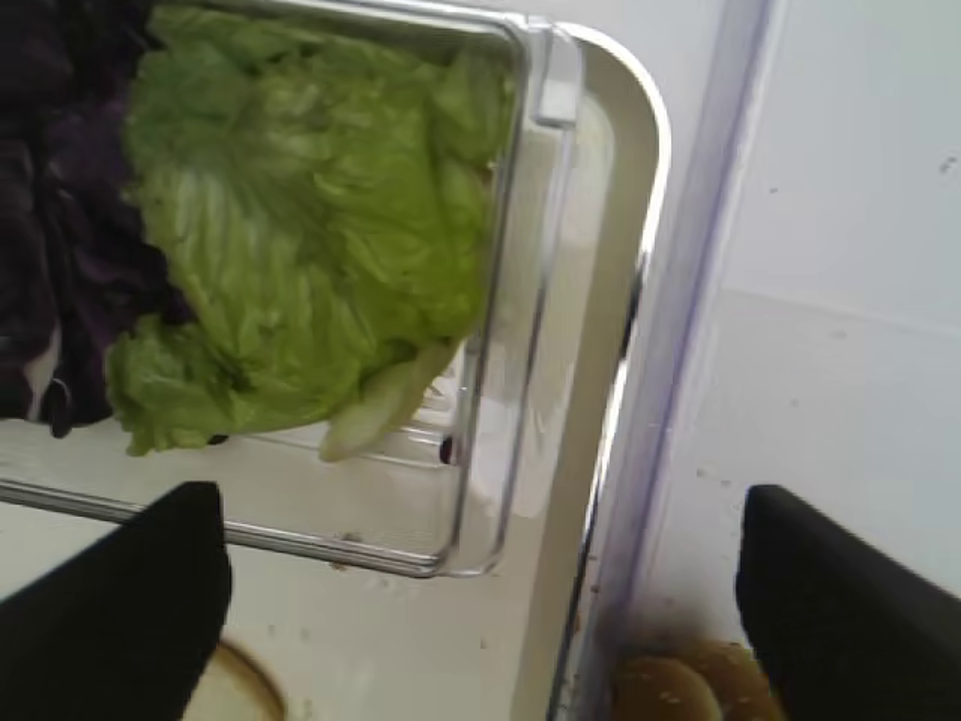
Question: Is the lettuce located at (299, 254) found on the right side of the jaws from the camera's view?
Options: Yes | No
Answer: No

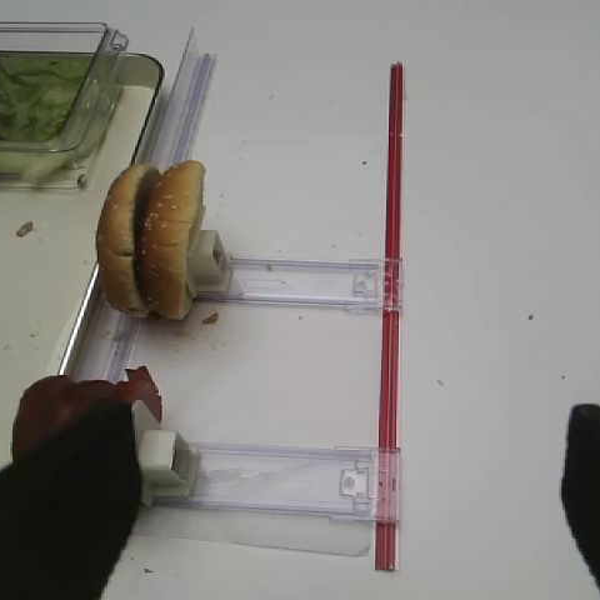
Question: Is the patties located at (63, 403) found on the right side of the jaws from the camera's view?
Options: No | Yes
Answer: No

